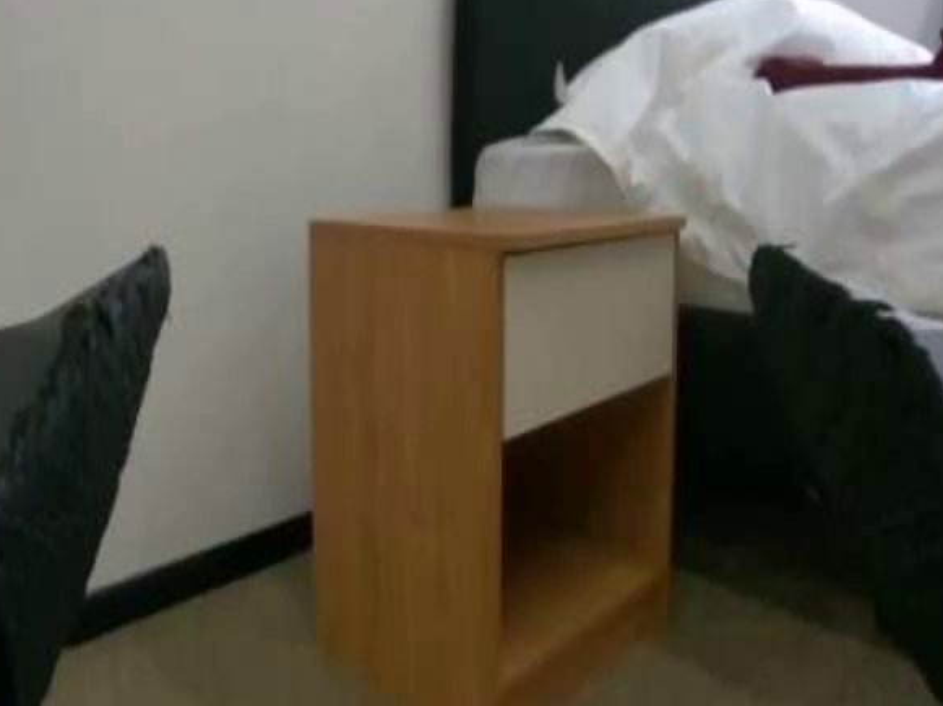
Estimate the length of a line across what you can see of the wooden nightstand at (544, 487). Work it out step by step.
Actual span ≈ 47.7 cm
Opposite edges: (315, 487), (671, 487)
Apparent span = 671 - 315 = 356 px
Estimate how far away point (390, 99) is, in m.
1.357
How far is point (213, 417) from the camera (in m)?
1.168
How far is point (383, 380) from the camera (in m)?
0.909
